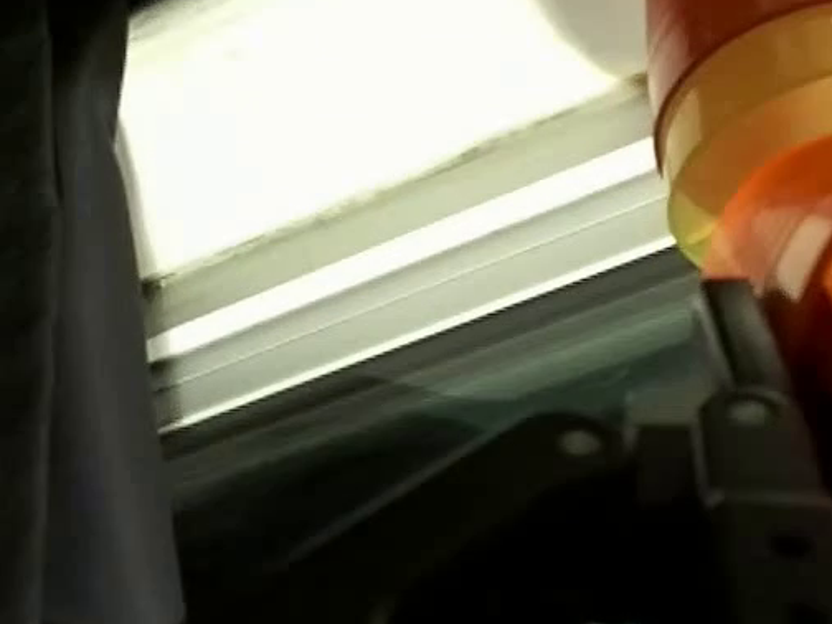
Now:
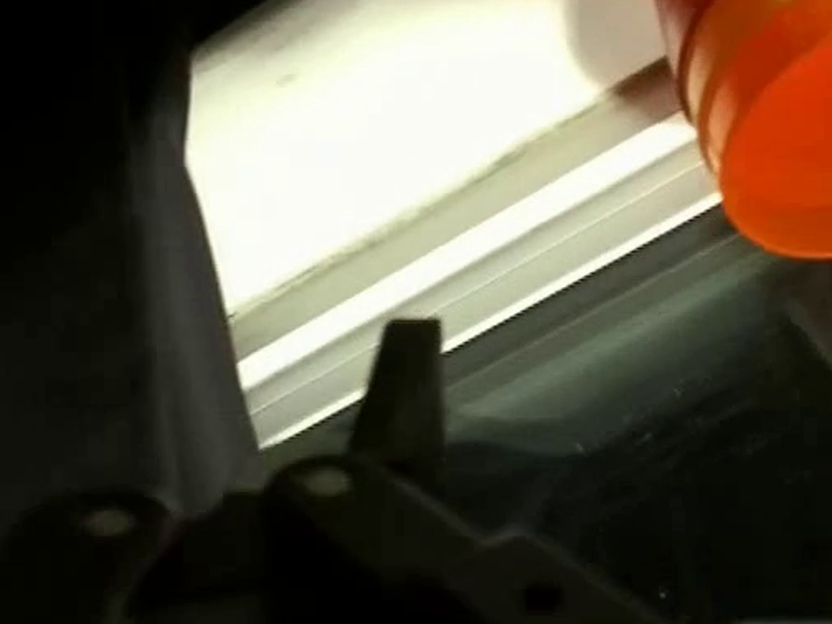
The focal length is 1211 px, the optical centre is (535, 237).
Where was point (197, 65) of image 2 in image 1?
[137, 30]
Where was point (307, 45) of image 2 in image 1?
[270, 13]
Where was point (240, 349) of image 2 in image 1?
[170, 316]
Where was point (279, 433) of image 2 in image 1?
[207, 407]
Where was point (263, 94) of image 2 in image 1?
[217, 59]
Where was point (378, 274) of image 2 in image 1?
[326, 258]
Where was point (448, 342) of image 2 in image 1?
[393, 339]
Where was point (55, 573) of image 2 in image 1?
on the gripper
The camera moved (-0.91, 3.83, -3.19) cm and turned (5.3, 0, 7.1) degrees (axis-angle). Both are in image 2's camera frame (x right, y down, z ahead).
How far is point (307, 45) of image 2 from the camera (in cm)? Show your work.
In image 1: (270, 13)
Lens distortion: small
Corrected for the turn = (270, 13) rotated by (-5.3, 0, -7.1) degrees = (255, 161)
Disparity in y = 161 − 45 = 116 px
Pixels from centre = 161 − 237 = -76 px
Depth = (focal length × move down − pixels from centre × move ahead) / disparity = (1211 × 3.83 − (-76) × (-3.19)) / 116 = (4638.13 − 242.44) / 116 = 4395.69 / 116 = 37.9 cm
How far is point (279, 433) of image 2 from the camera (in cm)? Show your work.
In image 1: (207, 407)
Lens distortion: small
Corrected for the turn = (207, 407) rotated by (-5.3, 0, -7.1) degrees = (232, 563)
Disparity in y = 563 − 433 = 130 px
Pixels from centre = 563 − 237 = 326 px
Depth = (focal length × move down − pixels from centre × move ahead) / disparity = (1211 × 3.83 − 326 × (-3.19)) / 130 = (4638.13 − (-1039.94)) / 130 = 5678.07 / 130 = 43.7 cm
